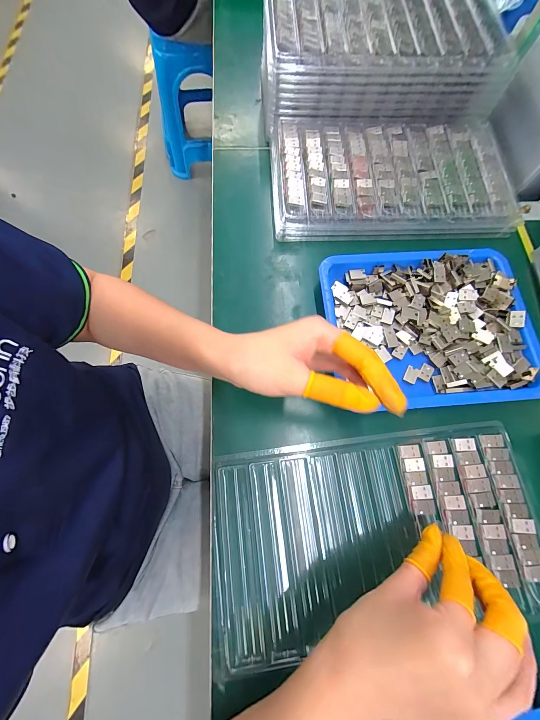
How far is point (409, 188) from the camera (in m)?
0.358
